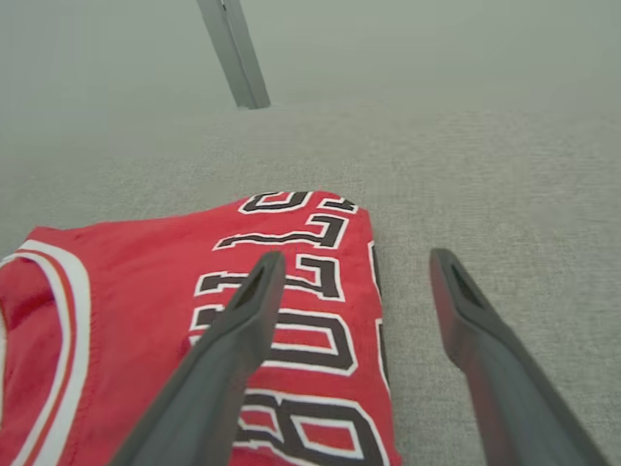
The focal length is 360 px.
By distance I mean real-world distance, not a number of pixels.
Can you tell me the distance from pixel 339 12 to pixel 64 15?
51.1 cm

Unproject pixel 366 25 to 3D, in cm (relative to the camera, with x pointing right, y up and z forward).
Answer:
(9.5, 35.3, 60.8)

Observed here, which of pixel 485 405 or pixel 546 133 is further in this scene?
pixel 546 133

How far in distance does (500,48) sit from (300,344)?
665 mm

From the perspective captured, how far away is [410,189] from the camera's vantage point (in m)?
0.253

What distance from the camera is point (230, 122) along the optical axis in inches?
15.73

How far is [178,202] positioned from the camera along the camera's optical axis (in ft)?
0.982

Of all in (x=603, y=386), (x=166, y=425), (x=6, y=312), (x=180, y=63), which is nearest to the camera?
(x=166, y=425)

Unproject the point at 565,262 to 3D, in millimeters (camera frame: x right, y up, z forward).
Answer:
(141, -16, 188)

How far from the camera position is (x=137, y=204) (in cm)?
30.9

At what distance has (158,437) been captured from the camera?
6.1 centimetres

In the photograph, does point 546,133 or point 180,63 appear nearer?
point 546,133

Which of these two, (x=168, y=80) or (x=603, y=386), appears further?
(x=168, y=80)

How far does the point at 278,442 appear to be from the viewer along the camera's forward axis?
0.412ft

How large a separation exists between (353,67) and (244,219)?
22.03 inches

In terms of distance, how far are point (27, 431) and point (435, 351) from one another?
18.7 centimetres

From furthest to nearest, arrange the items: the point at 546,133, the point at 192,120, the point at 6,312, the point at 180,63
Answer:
1. the point at 180,63
2. the point at 192,120
3. the point at 546,133
4. the point at 6,312

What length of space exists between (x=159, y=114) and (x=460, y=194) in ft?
2.422

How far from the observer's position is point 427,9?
0.573m

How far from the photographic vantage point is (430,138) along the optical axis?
11.69 inches

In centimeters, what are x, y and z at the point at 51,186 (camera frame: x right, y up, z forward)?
(-25.3, 4.6, 37.1)

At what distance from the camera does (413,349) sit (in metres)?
0.175

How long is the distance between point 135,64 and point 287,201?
0.694 metres
